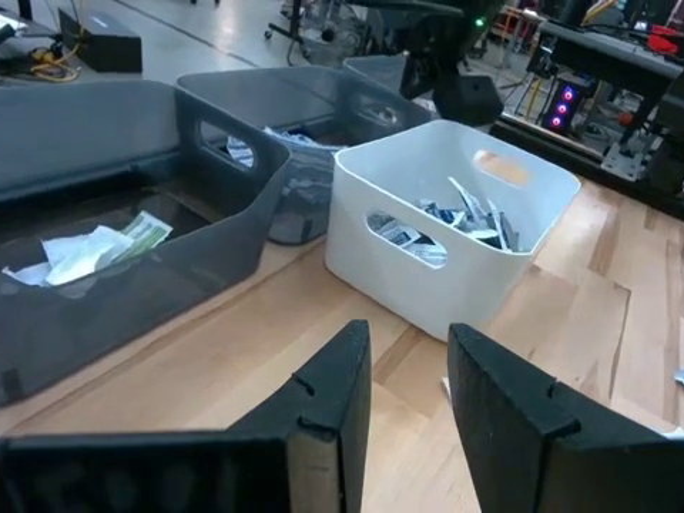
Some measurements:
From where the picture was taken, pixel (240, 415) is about 0.24 meters away.
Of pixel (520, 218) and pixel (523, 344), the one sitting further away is pixel (520, 218).
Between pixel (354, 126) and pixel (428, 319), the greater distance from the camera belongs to pixel (354, 126).
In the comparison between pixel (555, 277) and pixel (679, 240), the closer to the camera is pixel (555, 277).
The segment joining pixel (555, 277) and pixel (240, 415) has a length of 0.30 meters.
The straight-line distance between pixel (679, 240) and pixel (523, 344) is 0.37 meters.
